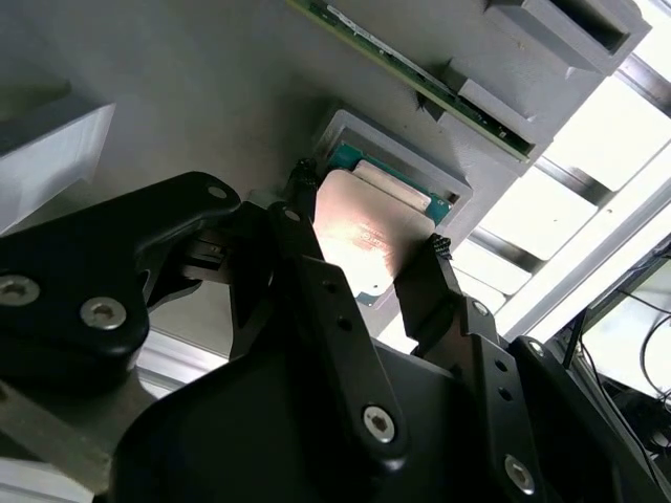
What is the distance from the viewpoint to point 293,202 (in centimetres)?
12.5

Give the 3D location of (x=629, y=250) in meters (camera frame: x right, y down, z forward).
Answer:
(0.133, 0.001, 0.185)

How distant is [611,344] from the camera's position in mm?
1199

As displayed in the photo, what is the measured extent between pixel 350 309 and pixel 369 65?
92mm

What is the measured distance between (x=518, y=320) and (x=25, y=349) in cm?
20.4

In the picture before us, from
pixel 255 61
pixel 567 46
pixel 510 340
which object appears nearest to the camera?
pixel 567 46

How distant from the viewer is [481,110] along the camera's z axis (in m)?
0.127

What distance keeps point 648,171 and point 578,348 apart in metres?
1.203

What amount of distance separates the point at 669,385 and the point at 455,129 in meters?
1.625

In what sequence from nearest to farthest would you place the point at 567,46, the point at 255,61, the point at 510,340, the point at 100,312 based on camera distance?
1. the point at 100,312
2. the point at 567,46
3. the point at 255,61
4. the point at 510,340

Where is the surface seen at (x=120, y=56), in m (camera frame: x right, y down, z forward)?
(-0.071, -0.064, 0.136)

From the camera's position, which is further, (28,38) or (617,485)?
(28,38)

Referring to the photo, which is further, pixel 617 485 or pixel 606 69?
pixel 606 69

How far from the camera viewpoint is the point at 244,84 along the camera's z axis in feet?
0.463

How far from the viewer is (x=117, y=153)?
154mm

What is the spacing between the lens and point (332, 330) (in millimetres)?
75

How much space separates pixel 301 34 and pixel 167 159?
6.7cm

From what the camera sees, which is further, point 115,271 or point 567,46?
point 567,46

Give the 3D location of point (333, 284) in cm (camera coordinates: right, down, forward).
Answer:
(0.0, 0.7, 8.8)

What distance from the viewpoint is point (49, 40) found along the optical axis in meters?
0.134

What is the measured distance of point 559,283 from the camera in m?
0.195

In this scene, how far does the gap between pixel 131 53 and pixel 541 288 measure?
0.641 feet

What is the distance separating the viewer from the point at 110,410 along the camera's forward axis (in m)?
0.060
